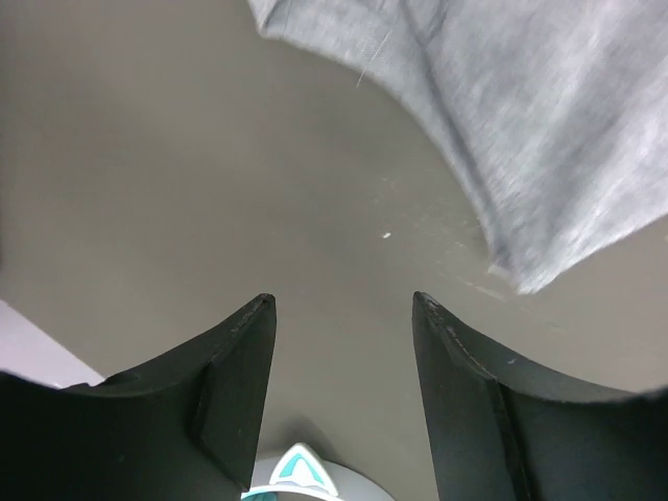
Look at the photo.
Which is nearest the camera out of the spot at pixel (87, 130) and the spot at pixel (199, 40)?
the spot at pixel (199, 40)
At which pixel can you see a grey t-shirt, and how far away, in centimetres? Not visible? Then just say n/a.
(543, 116), 15.9 centimetres
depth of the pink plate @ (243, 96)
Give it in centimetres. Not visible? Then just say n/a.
n/a
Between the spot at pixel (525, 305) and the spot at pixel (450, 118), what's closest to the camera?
the spot at pixel (450, 118)
